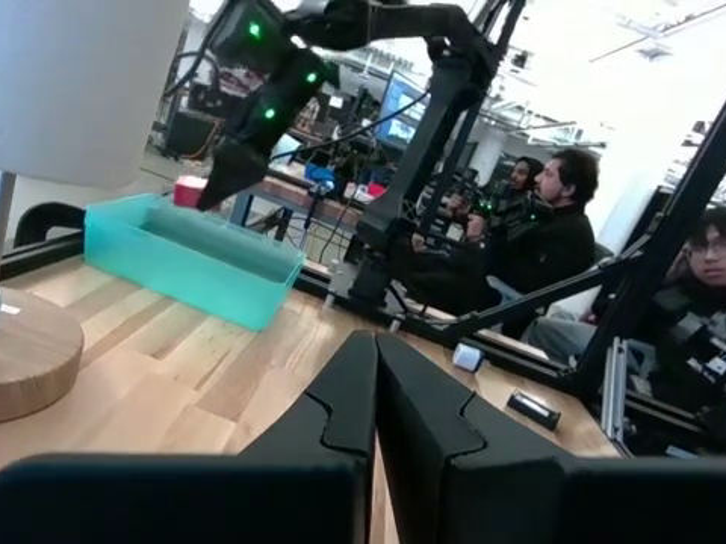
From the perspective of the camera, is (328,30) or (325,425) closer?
(325,425)

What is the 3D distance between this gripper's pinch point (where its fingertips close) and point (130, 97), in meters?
0.23

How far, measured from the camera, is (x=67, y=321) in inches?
13.19

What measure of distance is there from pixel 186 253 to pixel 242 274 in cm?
5.9

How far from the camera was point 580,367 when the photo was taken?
2.256 ft

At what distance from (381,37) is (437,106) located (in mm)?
155

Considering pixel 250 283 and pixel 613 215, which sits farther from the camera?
pixel 613 215

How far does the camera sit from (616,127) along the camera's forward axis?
387.5 centimetres

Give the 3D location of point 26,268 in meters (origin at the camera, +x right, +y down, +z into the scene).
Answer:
(-0.316, -0.004, 0.432)

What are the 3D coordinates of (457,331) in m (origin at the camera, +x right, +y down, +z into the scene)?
(0.127, 0.082, 0.679)

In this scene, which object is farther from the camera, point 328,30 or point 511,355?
point 511,355

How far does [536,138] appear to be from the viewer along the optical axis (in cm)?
406.8

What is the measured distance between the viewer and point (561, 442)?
1.758 ft

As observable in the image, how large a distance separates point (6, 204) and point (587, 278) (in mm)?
650

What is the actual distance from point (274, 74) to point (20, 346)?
0.36m

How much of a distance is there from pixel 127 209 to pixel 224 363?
0.27 meters

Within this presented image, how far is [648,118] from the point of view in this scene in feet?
12.41

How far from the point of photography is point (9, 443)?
10.37 inches

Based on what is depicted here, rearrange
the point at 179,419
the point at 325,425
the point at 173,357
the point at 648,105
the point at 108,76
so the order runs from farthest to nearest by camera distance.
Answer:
the point at 648,105
the point at 173,357
the point at 179,419
the point at 108,76
the point at 325,425

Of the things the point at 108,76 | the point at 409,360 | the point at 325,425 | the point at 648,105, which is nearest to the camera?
the point at 325,425

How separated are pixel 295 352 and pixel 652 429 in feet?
1.66

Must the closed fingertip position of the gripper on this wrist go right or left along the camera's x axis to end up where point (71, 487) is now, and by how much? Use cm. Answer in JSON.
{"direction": "left", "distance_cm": 2.2}

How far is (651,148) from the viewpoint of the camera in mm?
3776

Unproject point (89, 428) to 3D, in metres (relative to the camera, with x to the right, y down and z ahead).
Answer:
(-0.175, 0.100, 0.297)

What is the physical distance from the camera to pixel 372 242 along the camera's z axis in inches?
27.81

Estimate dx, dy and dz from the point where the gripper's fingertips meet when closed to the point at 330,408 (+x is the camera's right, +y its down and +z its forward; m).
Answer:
(-0.006, 0.000, -0.040)

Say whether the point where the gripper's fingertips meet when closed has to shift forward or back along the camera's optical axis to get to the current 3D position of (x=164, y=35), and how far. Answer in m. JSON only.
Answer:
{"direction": "forward", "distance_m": 0.150}
